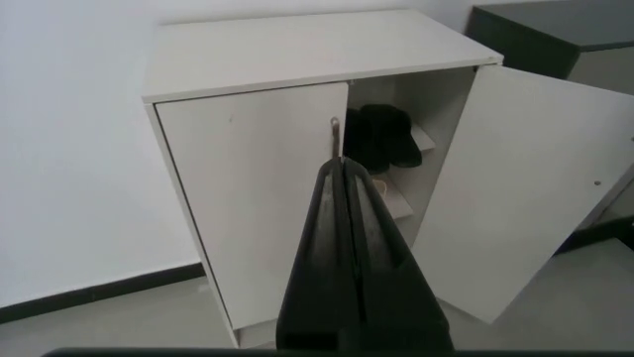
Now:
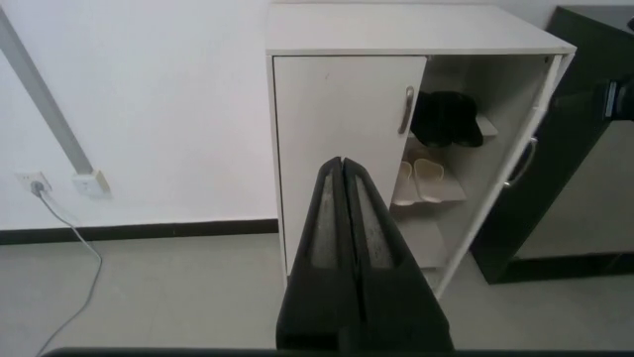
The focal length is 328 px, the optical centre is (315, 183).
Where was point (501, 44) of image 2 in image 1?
[428, 58]
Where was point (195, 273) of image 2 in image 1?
[126, 340]
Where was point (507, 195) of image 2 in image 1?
hidden
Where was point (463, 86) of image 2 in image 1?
[394, 96]
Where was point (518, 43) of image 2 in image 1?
[445, 55]
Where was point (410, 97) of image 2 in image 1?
[336, 127]
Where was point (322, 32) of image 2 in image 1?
[219, 62]
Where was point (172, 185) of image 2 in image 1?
[80, 245]
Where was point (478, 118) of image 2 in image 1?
[414, 132]
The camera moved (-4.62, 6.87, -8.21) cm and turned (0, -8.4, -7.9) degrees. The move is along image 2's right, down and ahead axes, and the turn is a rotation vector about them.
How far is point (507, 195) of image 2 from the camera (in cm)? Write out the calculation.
Same point in image 1: hidden, so can't triangulate
Depth by eye ≈ 84.8 cm
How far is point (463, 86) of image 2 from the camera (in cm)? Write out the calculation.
Same point in image 1: (394, 96)
Lens distortion: small
Corrected for the turn = (394, 96) rotated by (0, 8.4, 7.9) degrees = (459, 107)
Disparity in y = 107 - 86 = 21 px
Pixels from centre = 107 - 183 = -76 px
Depth = (focal length × move down - pixels from centre × move ahead) / disparity = (328 × 6.87 - (-76) × (-8.21)) / 21 = (2253.36 - 623.96) / 21 = 1629.4 / 21 = 77.6 cm
